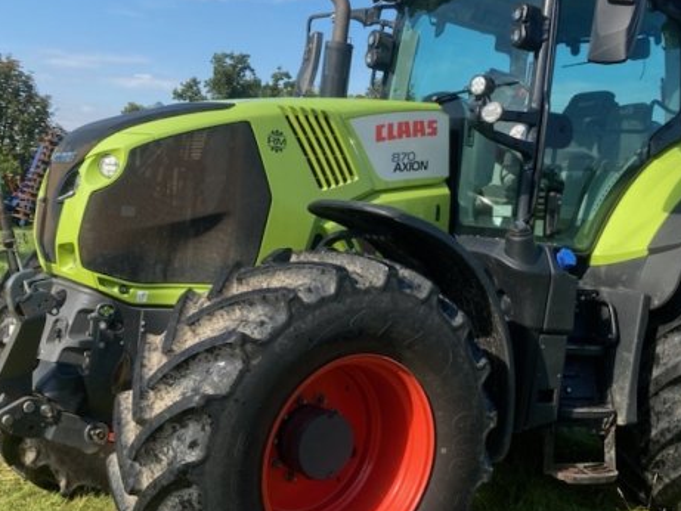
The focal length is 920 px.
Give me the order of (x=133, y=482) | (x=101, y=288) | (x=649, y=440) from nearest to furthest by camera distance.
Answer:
1. (x=133, y=482)
2. (x=101, y=288)
3. (x=649, y=440)

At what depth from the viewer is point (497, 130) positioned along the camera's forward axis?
3.73 m

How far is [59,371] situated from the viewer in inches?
118

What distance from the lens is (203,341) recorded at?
257 cm

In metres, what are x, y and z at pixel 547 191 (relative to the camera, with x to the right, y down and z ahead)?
(0.88, -0.27, 3.87)

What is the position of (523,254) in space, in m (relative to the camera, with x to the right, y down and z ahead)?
(0.69, 0.00, 3.42)

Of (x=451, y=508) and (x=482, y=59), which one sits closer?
(x=451, y=508)

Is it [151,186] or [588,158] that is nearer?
[151,186]

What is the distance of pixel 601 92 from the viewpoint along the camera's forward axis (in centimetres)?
404

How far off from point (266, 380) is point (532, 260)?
131 centimetres

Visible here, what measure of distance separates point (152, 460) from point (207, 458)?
0.52 feet

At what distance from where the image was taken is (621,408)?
141 inches

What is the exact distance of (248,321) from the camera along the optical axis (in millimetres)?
2613

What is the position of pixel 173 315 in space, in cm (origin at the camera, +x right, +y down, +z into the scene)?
(-48, 17, 275)

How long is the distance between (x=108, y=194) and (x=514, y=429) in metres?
1.67

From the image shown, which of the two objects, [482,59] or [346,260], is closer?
[346,260]

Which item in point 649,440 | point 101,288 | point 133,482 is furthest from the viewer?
point 649,440

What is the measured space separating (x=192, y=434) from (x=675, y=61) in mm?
3164

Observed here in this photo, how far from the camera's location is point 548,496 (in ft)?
12.7

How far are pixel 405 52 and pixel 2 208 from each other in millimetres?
1966

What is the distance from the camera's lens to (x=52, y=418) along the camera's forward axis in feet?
9.57

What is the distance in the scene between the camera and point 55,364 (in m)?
2.99

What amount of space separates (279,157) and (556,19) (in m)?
1.30
